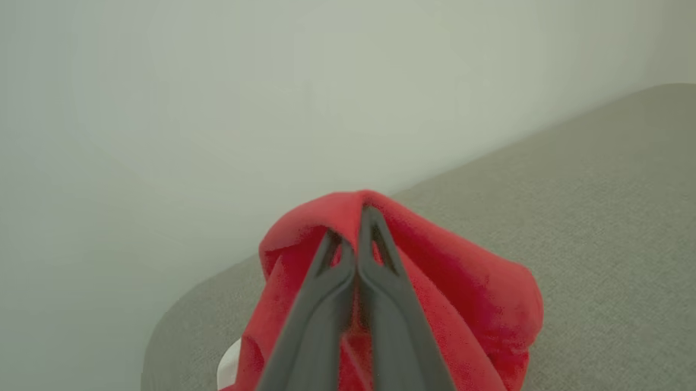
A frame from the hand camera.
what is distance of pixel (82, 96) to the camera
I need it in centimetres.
31.7 cm
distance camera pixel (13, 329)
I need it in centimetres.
38.1 cm
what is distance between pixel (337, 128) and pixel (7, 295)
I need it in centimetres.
39.8 cm
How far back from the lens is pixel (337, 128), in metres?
0.462 m
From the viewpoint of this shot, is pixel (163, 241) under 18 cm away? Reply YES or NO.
NO
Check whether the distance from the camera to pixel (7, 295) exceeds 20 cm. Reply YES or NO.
YES
